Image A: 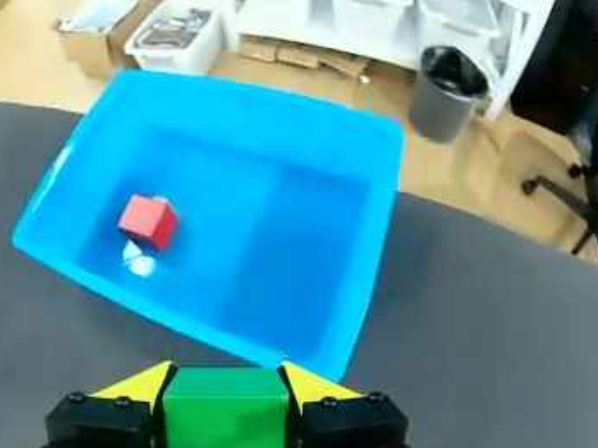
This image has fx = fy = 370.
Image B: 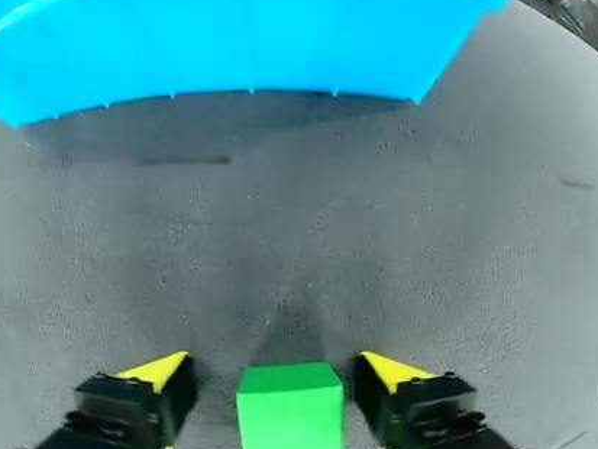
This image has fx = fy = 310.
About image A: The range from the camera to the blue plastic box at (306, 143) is 271 mm.
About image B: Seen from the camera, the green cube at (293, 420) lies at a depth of 65 mm.
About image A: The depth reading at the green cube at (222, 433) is 82 mm.
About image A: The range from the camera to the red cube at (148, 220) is 237 mm.
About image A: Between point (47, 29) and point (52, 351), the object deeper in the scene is point (47, 29).
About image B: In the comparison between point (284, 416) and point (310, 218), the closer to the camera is point (284, 416).
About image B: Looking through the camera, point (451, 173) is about 112 mm away.
